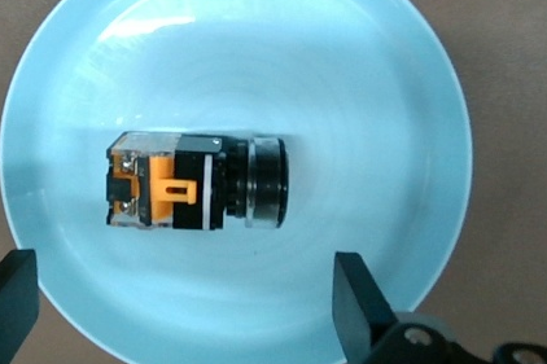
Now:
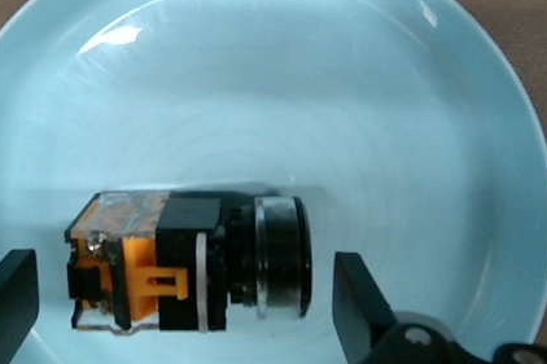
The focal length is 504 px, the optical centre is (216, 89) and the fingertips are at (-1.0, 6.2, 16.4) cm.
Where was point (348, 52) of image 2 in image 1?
[326, 34]
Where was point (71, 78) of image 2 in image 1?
[110, 41]
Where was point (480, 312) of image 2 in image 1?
[412, 240]
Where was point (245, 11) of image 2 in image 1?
out of view
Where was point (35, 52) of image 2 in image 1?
[84, 19]
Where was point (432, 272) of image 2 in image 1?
[379, 206]
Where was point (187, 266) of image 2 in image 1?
[197, 179]
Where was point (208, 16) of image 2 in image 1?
out of view
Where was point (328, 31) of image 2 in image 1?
[311, 16]
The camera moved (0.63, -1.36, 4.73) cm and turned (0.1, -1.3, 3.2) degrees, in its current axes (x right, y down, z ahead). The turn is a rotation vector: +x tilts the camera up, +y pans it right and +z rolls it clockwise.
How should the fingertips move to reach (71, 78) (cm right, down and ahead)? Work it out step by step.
Same point in image 1: (110, 41)
Lens distortion: small
Corrected for the turn = (110, 41) rotated by (-0.1, 1.3, -3.2) degrees = (119, 48)
Disparity in x = 119 − 71 = 48 px
Pixels from centre = 119 − 216 = -97 px
Depth = (focal length × move right − pixels from centre × move ahead) ÷ disparity = (504 × 0.63 − (-97) × 4.73) ÷ 48 = (317.52 − (-458.81)) ÷ 48 = 776.33 ÷ 48 = 16.2 cm
Right of the camera = (x − centre x) × depth ÷ focal length = (71 − 216) × 16.2 ÷ 504 = -4.7 cm
Down from the camera = (y − centre y) × depth ÷ focal length = (78 − 89) × 16.2 ÷ 504 = -0.4 cm
Offset = (right, down, depth) − fingertips = (-4.7, -0.4, 16.2) − (-1.0, 6.2, 16.4) = (-3.7, -6.6, -0.2) cm
Between the fingers? no
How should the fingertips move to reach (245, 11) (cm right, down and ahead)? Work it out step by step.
Same point in image 1: out of view, so can't triangulate
Estimated depth ≈ 15.3 cm
Right of the camera = (x − centre x) × depth ÷ focal length = (245 − 216) × 15.3 ÷ 504 = 0.9 cm
Down from the camera = (y − centre y) × depth ÷ focal length = (11 − 89) × 15.3 ÷ 504 = -2.4 cm
Offset = (right, down, depth) − fingertips = (0.9, -2.4, 15.3) − (-1.0, 6.2, 16.4) = (1.9, -8.6, -1.1) cm
Between the fingers? no
